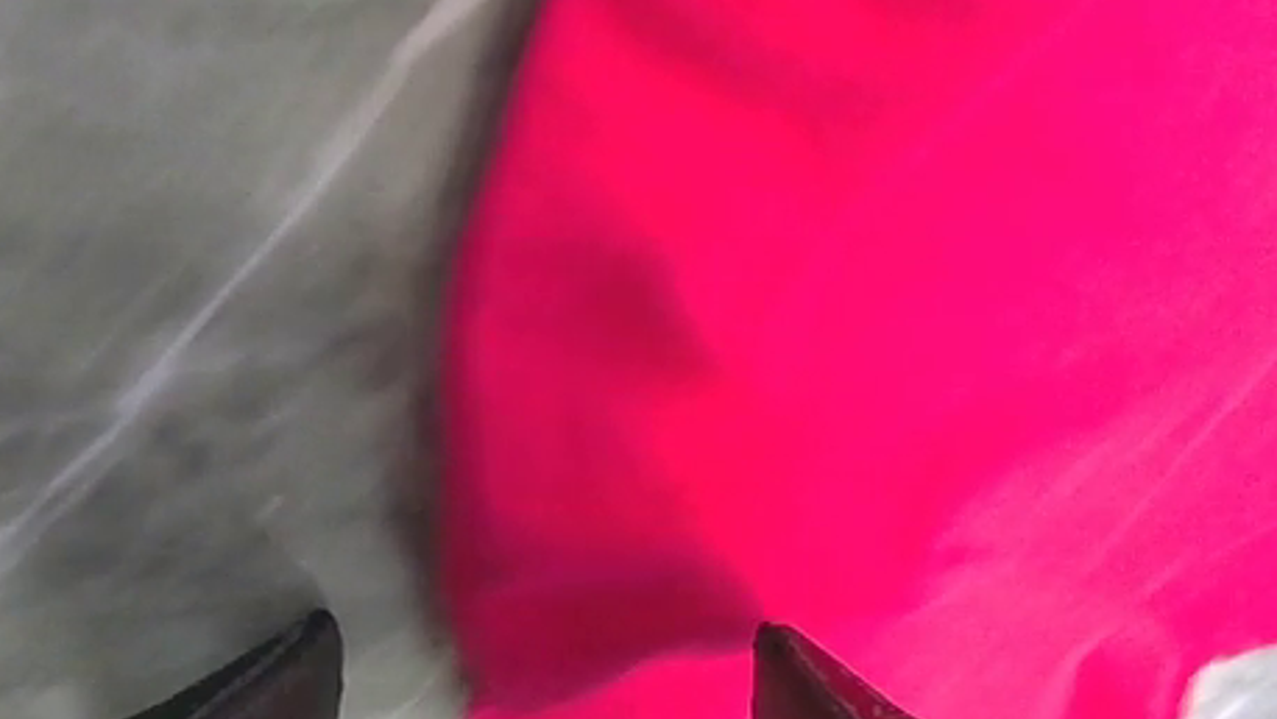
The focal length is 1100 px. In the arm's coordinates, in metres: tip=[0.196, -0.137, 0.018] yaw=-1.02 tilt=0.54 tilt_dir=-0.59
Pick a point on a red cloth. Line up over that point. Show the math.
Red cloth: pixel (966, 280)
Spot straight below the gripper: (507, 596)
Offset right in the image ≈ 0.079 m
Offset up in the image ≈ 0.031 m
Image right, in the arm's axes = (cos(yaw), sin(yaw)) = (cos(-1.02), sin(-1.02)) = (0.523, -0.852)
Image up, in the arm's axes = (-sin(yaw), cos(yaw)) = (0.852, 0.523)
Move = offset right × image right + offset up × image up = 0.079 × (0.523, -0.852) + 0.031 × (0.852, 0.523) = (0.068, -0.051) m
Target = tip + move = (0.196, -0.137) + (0.068, -0.051) = (0.264, -0.188) m
Length of the move = √(0.068² + (-0.051)²) = 0.085 m
Lined up already (within 0.02 m)? 0.085 ≥ 0.02, so no
